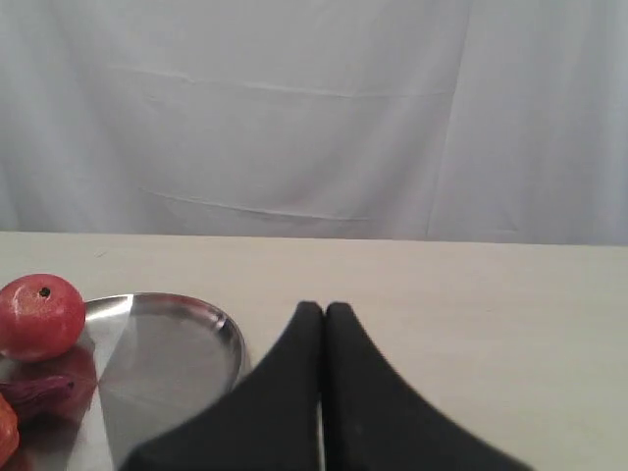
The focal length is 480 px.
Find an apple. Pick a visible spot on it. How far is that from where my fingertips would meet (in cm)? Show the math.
Where the fingertips would meet: at (319, 352), depth ≈ 12.0 cm
Apple: at (42, 308), depth ≈ 43.6 cm
Forward = object depth - fingertip depth = 43.6 - 12.0 = 31.6 cm
Right of the fingertips ≈ -24.3 cm
Down from the fingertips ≈ 4.9 cm
Straight-line distance = √(forward² + right² + down²) = √(31.6² + (-24.3)² + 4.9²) = 40.2 cm
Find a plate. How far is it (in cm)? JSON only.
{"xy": [155, 357], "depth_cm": 46.5}
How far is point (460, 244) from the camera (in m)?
0.695
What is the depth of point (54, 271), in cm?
64.7
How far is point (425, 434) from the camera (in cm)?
6.3
